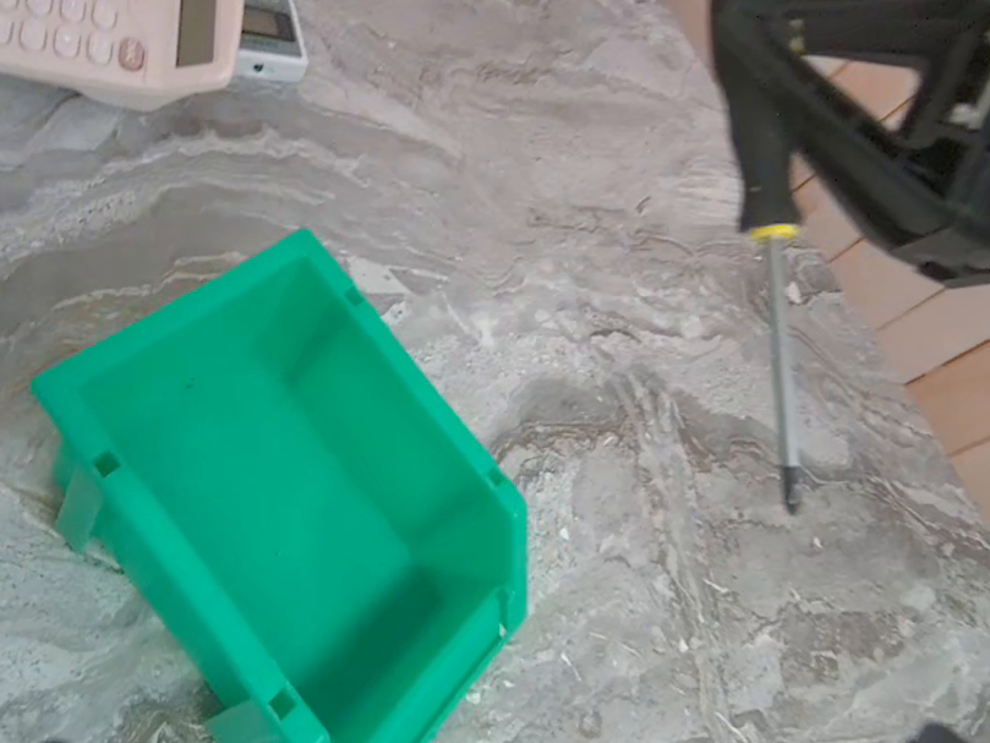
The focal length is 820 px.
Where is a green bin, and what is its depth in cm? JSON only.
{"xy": [273, 466], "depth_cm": 35.4}
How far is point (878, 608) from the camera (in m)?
0.51
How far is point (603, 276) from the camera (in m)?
0.51
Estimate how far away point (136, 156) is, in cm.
38.6
